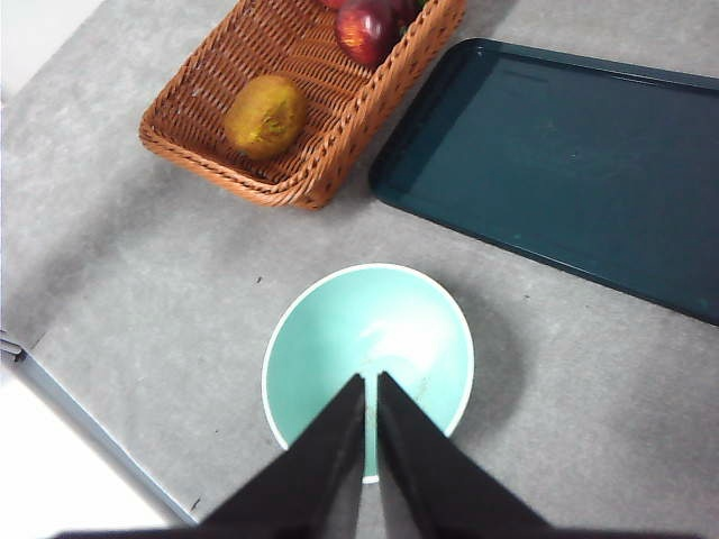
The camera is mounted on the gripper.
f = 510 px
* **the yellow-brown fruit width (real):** 56 mm.
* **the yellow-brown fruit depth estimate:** 389 mm.
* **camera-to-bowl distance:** 329 mm.
